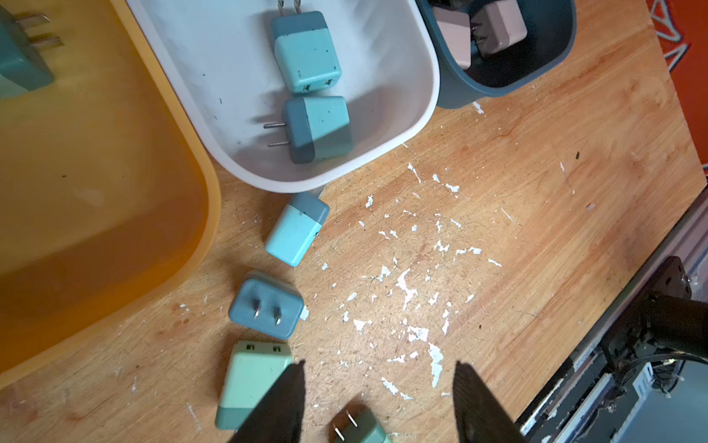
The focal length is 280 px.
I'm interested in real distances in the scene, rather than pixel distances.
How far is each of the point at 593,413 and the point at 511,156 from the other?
0.311 metres

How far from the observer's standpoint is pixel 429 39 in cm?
19.7

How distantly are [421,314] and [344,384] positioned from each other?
87mm

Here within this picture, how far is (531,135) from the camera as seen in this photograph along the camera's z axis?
12.20 inches

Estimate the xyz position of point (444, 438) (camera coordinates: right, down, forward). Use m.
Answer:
(0.087, 0.193, 0.267)

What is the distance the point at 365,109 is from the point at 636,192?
0.405 m

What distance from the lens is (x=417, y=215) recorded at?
26.4cm

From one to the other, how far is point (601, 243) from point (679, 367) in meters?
0.227

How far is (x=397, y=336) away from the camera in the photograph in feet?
0.837

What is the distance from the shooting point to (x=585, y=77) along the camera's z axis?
1.119 feet

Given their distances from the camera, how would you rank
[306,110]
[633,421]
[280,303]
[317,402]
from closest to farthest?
[280,303], [306,110], [317,402], [633,421]

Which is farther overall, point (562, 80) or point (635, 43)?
point (635, 43)

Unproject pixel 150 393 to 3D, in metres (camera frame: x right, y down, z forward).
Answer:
(-0.134, 0.107, 0.202)

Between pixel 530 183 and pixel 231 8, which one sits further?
pixel 530 183

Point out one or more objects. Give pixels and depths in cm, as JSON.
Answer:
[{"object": "yellow tray", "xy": [98, 216], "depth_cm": 19.4}]

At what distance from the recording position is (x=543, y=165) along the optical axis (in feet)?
1.031

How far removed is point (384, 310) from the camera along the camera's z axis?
0.252m

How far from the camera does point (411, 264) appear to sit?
0.261 metres
